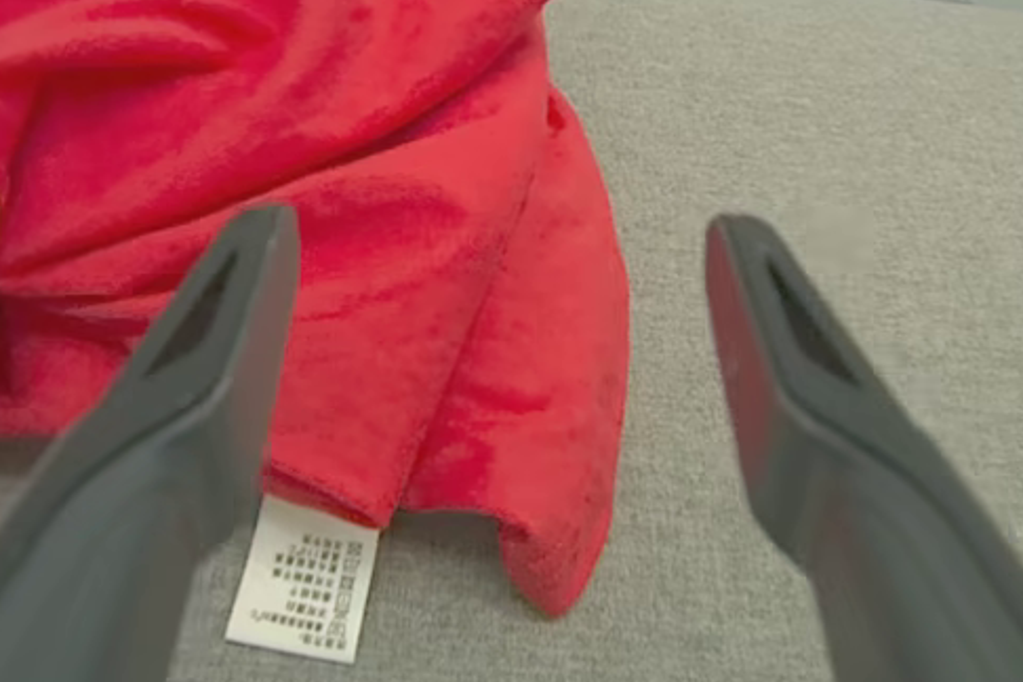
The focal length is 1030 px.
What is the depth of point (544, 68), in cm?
25.9
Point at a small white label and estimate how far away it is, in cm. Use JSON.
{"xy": [295, 615], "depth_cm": 19.4}
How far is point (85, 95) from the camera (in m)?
0.218
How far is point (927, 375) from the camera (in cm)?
25.6
